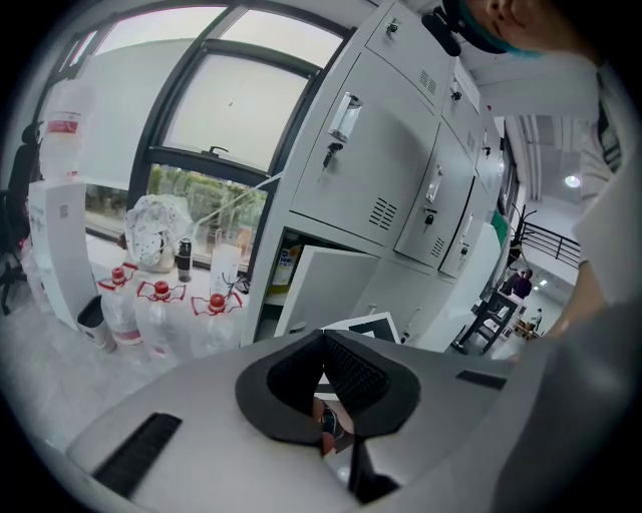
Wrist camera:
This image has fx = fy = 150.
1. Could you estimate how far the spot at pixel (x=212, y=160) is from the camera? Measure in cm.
68.7 centimetres.
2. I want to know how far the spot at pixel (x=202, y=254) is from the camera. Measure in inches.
36.1 inches.
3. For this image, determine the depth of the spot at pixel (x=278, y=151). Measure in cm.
77.1 centimetres.
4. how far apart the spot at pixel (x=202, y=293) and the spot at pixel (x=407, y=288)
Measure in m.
0.965 metres.
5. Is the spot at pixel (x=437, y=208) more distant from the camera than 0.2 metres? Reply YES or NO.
YES.
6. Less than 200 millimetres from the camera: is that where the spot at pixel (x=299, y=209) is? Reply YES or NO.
NO.
